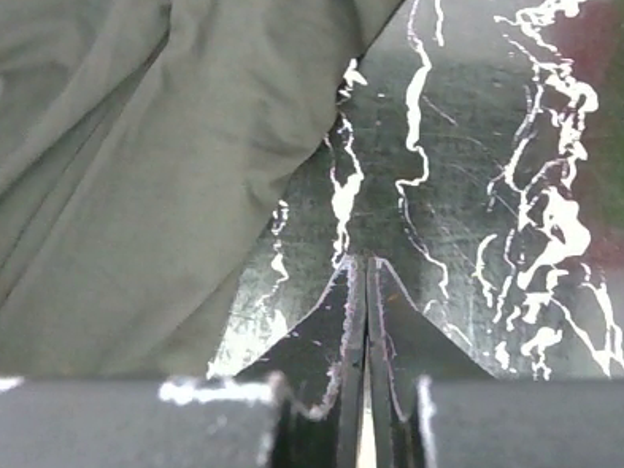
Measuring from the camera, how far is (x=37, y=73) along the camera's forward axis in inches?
14.47

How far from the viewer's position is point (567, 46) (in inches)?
13.43

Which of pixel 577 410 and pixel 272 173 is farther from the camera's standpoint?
pixel 272 173

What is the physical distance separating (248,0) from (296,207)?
0.122m

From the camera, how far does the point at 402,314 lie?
0.348 ft

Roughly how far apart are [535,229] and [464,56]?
10.7 cm

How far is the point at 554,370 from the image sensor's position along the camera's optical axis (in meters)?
0.341

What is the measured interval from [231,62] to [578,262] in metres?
0.228

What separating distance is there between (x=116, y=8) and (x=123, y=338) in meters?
0.190

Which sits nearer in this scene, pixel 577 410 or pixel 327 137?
pixel 577 410

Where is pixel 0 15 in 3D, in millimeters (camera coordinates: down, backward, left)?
(-127, -369, 180)

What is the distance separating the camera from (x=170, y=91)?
1.184 feet

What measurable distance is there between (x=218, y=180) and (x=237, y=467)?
0.332 meters

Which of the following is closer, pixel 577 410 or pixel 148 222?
pixel 577 410

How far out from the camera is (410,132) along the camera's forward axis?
1.146ft

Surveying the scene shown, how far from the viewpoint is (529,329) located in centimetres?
34.3

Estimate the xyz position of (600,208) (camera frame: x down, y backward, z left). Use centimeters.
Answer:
(-1.4, -33.9, -16.4)

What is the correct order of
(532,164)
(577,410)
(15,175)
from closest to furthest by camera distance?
(577,410), (532,164), (15,175)

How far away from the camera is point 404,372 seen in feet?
0.272

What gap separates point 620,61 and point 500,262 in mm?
137

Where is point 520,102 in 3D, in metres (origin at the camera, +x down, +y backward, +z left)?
(-0.076, -0.344, -0.119)

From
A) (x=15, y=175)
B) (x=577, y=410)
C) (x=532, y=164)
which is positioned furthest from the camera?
(x=15, y=175)

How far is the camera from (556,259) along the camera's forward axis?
34.1cm
